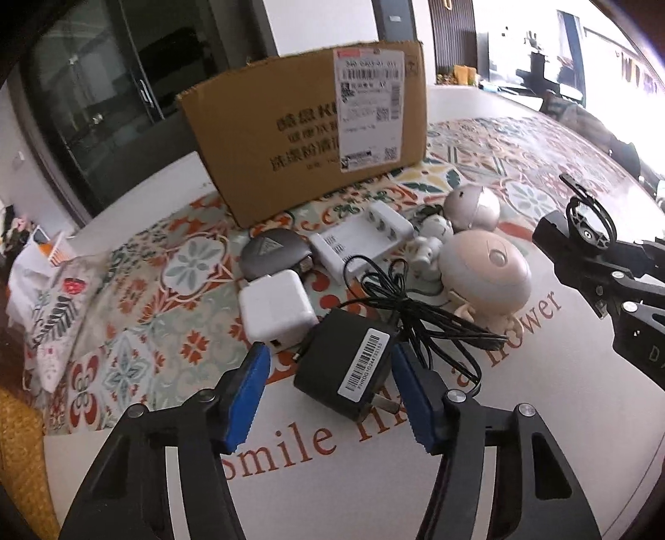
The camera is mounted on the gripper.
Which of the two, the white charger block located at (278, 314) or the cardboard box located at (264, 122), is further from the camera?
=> cardboard box
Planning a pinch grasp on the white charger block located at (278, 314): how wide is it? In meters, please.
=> 0.045
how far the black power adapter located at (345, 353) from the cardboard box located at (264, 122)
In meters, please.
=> 0.190
